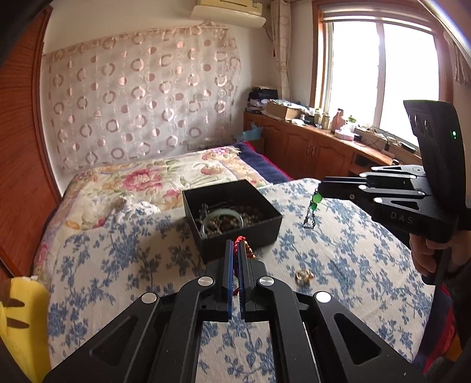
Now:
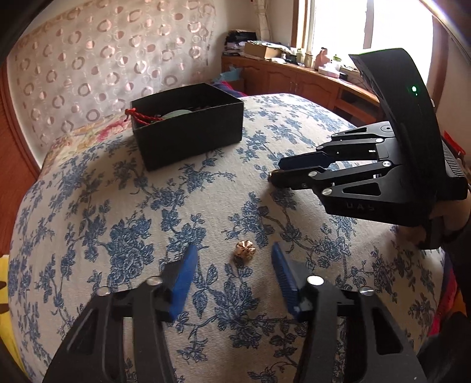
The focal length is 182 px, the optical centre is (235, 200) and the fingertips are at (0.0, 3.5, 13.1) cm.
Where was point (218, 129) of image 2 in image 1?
[262, 236]
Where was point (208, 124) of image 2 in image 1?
[256, 234]
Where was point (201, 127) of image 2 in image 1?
[250, 236]
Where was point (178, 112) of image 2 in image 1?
[225, 212]
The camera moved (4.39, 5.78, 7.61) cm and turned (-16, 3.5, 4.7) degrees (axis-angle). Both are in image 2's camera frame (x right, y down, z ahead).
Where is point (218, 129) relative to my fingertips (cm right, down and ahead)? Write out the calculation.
Same point in image 1: (262, 236)
Lens distortion: too large to triangulate
Depth by eye ~ 19.8 cm
Right of the camera ~ -1.9 cm
Down from the camera ~ -8.2 cm
Offset = (right, down, depth) - fingertips = (-1.9, -8.2, 19.8) - (0.0, 3.5, 13.1) = (-1.9, -11.7, 6.7) cm
If I closed now, would that point be between the fingertips? no
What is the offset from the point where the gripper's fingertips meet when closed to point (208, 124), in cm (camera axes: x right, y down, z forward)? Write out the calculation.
Same point in image 1: (256, 234)
Lens distortion: too large to triangulate
Depth by eye ~ 18.7 cm
Right of the camera ~ -2.9 cm
Down from the camera ~ -8.4 cm
Offset = (right, down, depth) - fingertips = (-2.9, -8.4, 18.7) - (0.0, 3.5, 13.1) = (-2.9, -11.9, 5.6) cm
If I closed now, would that point be between the fingertips? no
